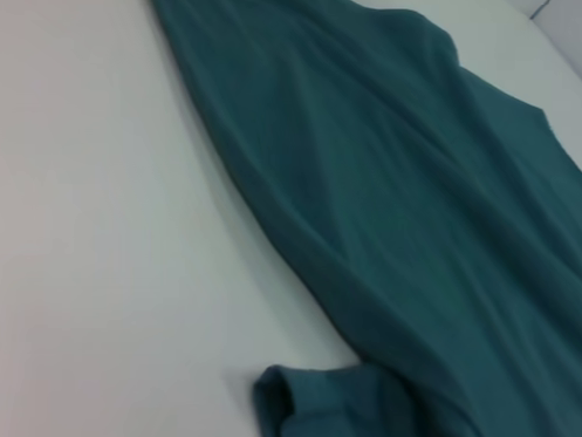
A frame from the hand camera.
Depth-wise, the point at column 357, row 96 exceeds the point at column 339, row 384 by 23 cm.
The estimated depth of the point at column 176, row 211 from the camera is 29 cm.
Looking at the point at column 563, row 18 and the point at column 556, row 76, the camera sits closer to the point at column 556, row 76.
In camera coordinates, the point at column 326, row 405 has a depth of 26 cm.
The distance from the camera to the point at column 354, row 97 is 49 cm.
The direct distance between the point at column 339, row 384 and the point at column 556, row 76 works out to 92 cm.
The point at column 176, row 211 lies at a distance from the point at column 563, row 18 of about 115 cm.
